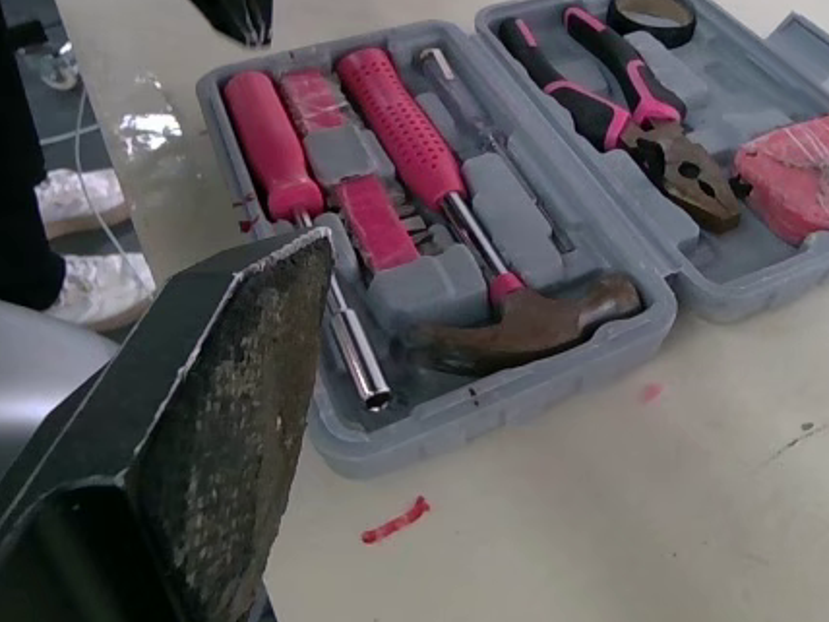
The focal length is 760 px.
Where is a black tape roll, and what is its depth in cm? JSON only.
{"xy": [647, 10], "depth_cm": 36.7}
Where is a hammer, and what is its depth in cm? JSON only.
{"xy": [535, 326], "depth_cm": 23.9}
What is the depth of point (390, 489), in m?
0.220
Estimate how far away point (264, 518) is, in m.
0.076
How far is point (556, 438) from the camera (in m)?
0.234
